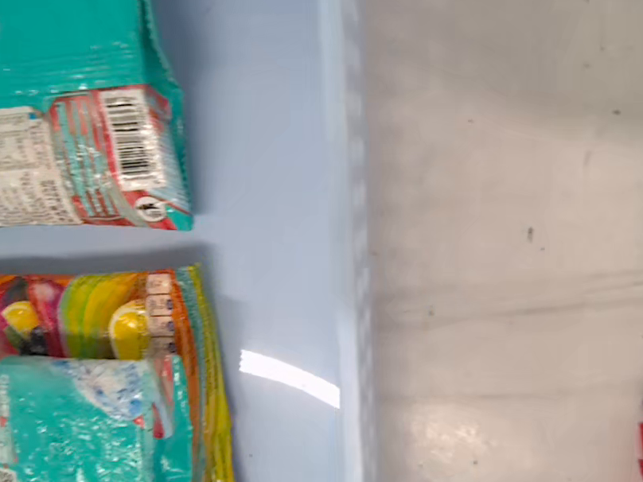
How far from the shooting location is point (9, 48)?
203mm

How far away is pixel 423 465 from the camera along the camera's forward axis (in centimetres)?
22.8

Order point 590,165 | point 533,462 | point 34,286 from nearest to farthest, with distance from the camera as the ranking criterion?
point 590,165 → point 533,462 → point 34,286

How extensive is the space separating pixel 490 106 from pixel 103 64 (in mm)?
143

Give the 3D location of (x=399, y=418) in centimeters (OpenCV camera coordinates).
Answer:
(3.3, 7.0, 22.6)

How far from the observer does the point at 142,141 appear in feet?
0.675

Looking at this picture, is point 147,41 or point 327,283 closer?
point 147,41

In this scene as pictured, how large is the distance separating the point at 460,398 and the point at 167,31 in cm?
18.6

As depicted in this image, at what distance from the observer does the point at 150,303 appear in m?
0.227

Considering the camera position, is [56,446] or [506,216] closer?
[506,216]

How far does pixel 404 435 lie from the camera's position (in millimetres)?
227

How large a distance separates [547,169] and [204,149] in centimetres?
13.8

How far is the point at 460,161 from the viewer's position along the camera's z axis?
0.665 feet

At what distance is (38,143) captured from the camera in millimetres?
212

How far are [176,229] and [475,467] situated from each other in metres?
0.155

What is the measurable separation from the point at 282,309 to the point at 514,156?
111mm

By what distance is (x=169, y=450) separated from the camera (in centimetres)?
22.3

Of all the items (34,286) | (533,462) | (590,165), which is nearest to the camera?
(590,165)

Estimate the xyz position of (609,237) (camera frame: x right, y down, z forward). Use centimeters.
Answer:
(10.6, -0.1, 19.4)

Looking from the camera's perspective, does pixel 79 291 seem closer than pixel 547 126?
No

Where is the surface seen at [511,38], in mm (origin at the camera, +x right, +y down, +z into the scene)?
(69, -68, 191)

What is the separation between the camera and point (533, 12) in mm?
187

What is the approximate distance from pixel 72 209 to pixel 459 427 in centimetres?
18.1
